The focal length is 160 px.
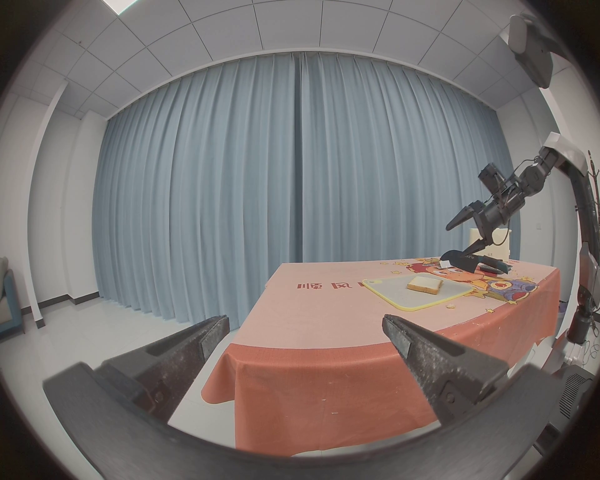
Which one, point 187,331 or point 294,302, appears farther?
point 294,302

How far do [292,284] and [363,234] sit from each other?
37.66 inches

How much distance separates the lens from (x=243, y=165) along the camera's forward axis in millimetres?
1196

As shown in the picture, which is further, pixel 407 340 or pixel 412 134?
pixel 412 134

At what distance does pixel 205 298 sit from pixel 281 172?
1231 millimetres

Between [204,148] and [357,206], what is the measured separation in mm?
1404

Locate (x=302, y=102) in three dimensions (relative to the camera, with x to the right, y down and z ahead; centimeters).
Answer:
(1.5, -119.2, 116.2)

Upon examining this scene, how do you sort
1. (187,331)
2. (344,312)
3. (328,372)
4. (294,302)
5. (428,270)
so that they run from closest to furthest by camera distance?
(187,331) < (328,372) < (344,312) < (294,302) < (428,270)

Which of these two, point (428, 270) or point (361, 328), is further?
point (428, 270)

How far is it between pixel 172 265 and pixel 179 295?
29.8 cm

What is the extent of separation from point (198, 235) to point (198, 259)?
0.667ft

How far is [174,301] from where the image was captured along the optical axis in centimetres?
126.6

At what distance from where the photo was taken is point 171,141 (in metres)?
1.214

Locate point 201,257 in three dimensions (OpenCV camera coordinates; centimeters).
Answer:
(-84.2, 15.4, 125.1)

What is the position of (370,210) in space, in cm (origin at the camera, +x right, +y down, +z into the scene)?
(55.1, -22.6, 122.7)

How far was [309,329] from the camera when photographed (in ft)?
0.741

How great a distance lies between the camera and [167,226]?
1243mm

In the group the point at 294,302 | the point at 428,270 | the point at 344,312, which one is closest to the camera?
the point at 344,312

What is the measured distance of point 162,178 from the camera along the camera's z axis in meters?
1.232

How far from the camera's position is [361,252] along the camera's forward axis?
4.051 ft

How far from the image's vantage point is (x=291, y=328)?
0.753 ft

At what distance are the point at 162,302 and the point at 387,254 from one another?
7.104ft

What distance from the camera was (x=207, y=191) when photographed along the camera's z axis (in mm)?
1242
